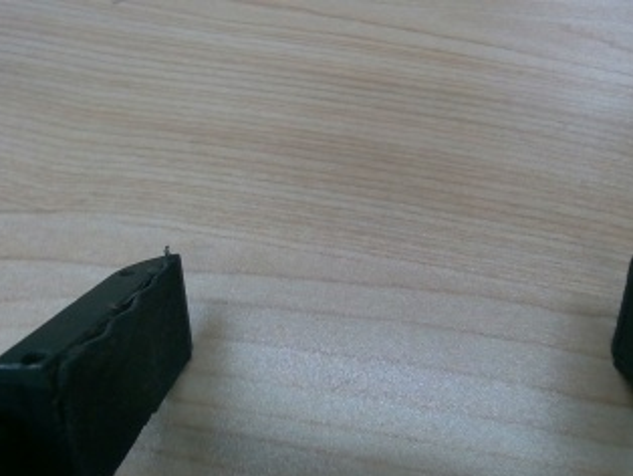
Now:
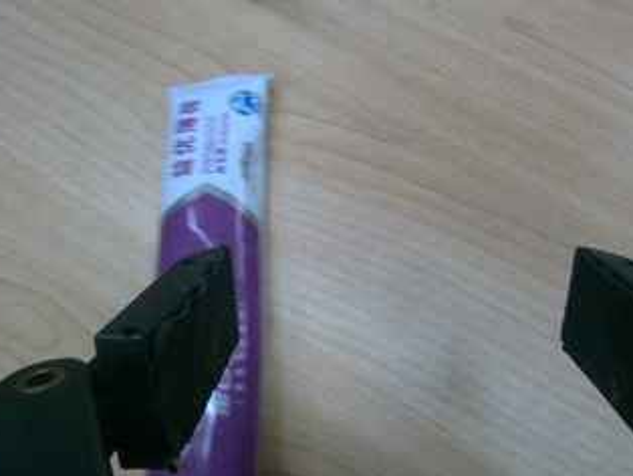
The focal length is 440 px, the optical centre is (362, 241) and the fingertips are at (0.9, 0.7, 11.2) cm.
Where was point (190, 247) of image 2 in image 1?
out of view
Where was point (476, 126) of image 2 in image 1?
[197, 143]
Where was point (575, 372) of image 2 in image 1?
out of view
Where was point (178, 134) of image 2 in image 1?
out of view
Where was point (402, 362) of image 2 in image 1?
out of view
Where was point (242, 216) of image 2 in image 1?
out of view
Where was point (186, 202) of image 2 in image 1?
out of view
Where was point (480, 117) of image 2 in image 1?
[202, 130]
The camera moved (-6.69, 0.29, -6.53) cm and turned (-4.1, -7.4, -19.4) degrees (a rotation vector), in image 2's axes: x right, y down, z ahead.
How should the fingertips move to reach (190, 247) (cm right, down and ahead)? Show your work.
Match in image 1: out of view, so can't triangulate
Depth by eye ≈ 14.6 cm
Right of the camera = (x - centre x) × depth / focal length = (190 - 362) × 14.6 / 440 = -5.7 cm
Down from the camera = (y - centre y) × depth / focal length = (247 - 241) × 14.6 / 440 = 0.2 cm
Offset = (right, down, depth) - fingertips = (-5.7, 0.2, 14.6) - (0.9, 0.7, 11.2) = (-6.6, -0.5, 3.4) cm
Between the fingers? no
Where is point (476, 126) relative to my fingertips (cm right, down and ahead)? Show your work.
Match in image 1: (197, 143)
Lens distortion: small
With the camera's turn undone = (197, 143) rotated by (4.1, 7.4, 19.4) degrees = (301, 74)
Parallax in x = 301 - 476 = -175 px
Pixels from centre = 301 - 362 = -61 px
Depth = (focal length × move right - pixels from centre × move ahead) / parallax = (440 × (-6.69) - (-61) × (-6.53)) / (-175) = (-2943.6 - 398.33) / (-175) = -3341.93 / (-175) = 19.1 cm
Right of the camera = (x - centre x) × depth / focal length = (476 - 362) × 19.1 / 440 = 4.9 cm
Down from the camera = (y - centre y) × depth / focal length = (126 - 241) × 19.1 / 440 = -5.0 cm
Offset = (right, down, depth) - fingertips = (4.9, -5.0, 19.1) - (0.9, 0.7, 11.2) = (4.0, -5.7, 7.9) cm
Between the fingers? no
